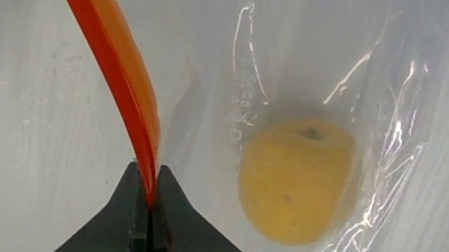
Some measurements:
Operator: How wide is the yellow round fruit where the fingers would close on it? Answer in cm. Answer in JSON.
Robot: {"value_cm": 5.3}
